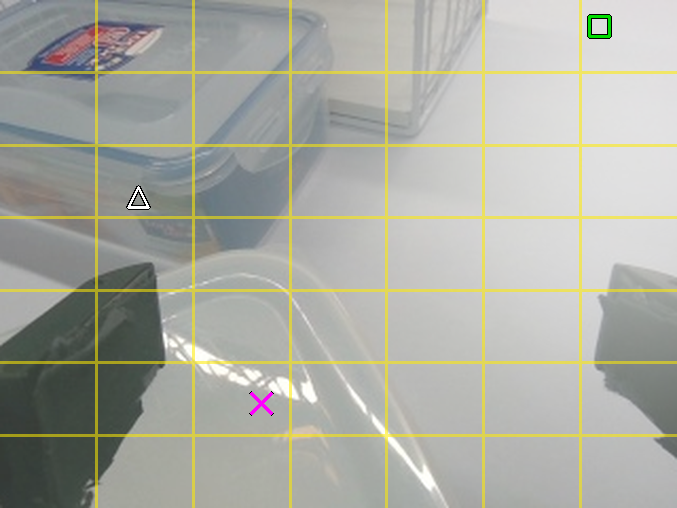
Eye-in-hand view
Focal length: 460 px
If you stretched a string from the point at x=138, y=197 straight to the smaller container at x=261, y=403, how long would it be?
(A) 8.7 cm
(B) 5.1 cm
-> (A)
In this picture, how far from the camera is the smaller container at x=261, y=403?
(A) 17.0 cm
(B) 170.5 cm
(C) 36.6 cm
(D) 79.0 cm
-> (A)
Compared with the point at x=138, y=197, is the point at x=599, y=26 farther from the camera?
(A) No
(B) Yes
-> (B)
